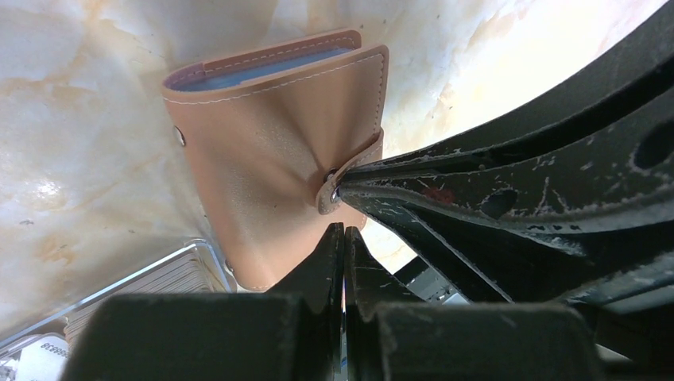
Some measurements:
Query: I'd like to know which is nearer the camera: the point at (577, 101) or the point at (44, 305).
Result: Looking at the point at (577, 101) and the point at (44, 305), the camera sits closer to the point at (577, 101).
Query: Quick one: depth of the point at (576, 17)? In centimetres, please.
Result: The distance between the lens and the point at (576, 17) is 20.1 centimetres.
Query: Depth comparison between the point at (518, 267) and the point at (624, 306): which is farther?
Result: Between the point at (518, 267) and the point at (624, 306), the greater distance from the camera belongs to the point at (518, 267).
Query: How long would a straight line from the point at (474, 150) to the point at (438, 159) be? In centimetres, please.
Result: A string stretched from the point at (474, 150) to the point at (438, 159) would measure 1.3 centimetres.
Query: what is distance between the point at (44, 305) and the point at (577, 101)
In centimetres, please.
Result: Between the point at (44, 305) and the point at (577, 101), the distance is 18.8 centimetres.
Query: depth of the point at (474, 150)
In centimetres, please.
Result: The depth of the point at (474, 150) is 9.8 centimetres.
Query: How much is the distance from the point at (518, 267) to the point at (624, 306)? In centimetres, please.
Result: Between the point at (518, 267) and the point at (624, 306), the distance is 3.5 centimetres.
